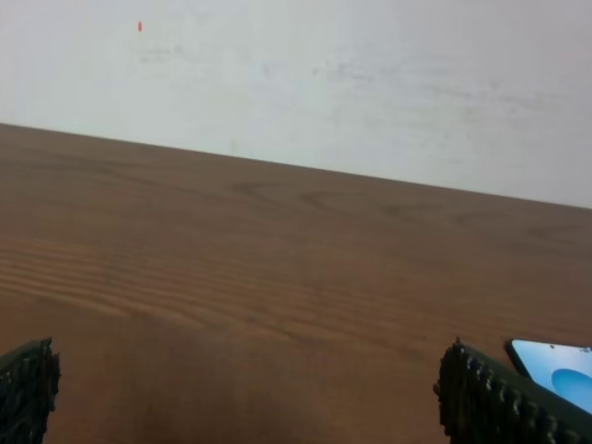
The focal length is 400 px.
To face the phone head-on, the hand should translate 25.4 centimetres to the right and 17.4 centimetres down.
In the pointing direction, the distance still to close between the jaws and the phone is 16.4 centimetres.
